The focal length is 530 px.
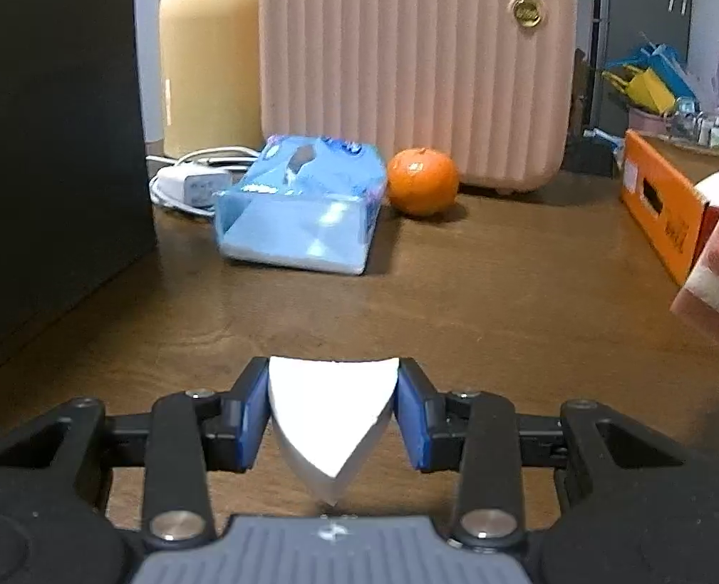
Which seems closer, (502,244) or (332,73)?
(502,244)

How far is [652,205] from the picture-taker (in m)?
0.41

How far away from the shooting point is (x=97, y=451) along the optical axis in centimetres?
8.4

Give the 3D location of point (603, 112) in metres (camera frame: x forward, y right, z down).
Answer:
(2.688, 1.404, -0.989)

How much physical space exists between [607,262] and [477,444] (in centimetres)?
34.3

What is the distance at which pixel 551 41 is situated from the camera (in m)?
0.41

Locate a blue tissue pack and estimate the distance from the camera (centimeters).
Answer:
(303, 208), 33.9 centimeters

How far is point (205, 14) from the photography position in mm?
488

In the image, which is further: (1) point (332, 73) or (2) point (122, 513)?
(1) point (332, 73)

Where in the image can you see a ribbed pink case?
[420, 63]

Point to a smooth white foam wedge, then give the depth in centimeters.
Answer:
(333, 416), 12.4 centimeters

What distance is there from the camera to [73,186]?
0.933ft

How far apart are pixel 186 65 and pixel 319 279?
0.33 meters

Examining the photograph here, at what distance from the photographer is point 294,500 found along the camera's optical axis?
197 mm

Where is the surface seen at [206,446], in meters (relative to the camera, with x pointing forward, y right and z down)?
(0.099, -0.030, 0.031)

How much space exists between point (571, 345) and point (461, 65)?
27.6 centimetres

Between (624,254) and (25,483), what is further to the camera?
(624,254)

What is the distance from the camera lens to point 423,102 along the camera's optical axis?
0.46 meters

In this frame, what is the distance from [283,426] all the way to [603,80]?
9.990ft

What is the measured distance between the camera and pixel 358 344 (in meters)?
0.29
